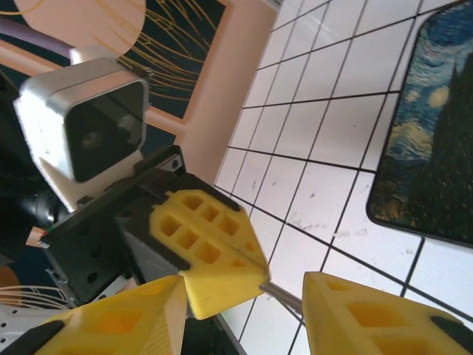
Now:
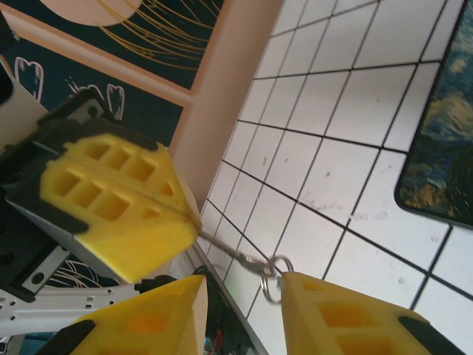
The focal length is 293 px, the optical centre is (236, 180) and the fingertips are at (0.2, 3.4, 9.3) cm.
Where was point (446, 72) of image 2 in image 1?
[403, 101]
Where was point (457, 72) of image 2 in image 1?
[412, 101]
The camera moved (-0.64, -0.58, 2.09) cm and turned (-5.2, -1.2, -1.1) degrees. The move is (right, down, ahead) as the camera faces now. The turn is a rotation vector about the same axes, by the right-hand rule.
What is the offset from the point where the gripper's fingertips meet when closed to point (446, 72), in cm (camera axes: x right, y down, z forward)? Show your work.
Match in image 1: (403, 101)
Lens distortion: small
With the camera's turn undone = (403, 101) rotated by (5.2, 1.2, 1.1) degrees = (418, 74)
Parallax in x = 418 - 446 = -28 px
Pixels from centre = 418 - 236 = 182 px
Depth = (focal length * move right - pixels from centre * move ahead) / parallax = (293 * (-0.64) - 182 * 2.09) / (-28) = (-187.52 - 380.38) / (-28) = -567.9 / (-28) = 20.3 cm
Right of the camera: about 14.7 cm
Down from the camera: about -7.6 cm
From the fingertips = (right, down, depth) - fingertips = (14.7, -7.6, 20.3) - (0.2, 3.4, 9.3) = (14.5, -11.0, 11.0) cm
Between the fingers? no
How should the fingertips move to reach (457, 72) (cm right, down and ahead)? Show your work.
Match in image 1: (412, 101)
Lens distortion: small
With the camera's turn undone = (412, 101) rotated by (5.2, 1.2, 1.1) degrees = (428, 74)
Parallax in x = 428 - 457 = -29 px
Pixels from centre = 428 - 236 = 192 px
Depth = (focal length * move right - pixels from centre * move ahead) / parallax = (293 * (-0.64) - 192 * 2.09) / (-29) = (-187.52 - 401.28) / (-29) = -588.8 / (-29) = 20.3 cm
Right of the camera: about 15.6 cm
Down from the camera: about -7.6 cm
From the fingertips = (right, down, depth) - fingertips = (15.6, -7.6, 20.3) - (0.2, 3.4, 9.3) = (15.4, -11.0, 11.0) cm
Between the fingers? no
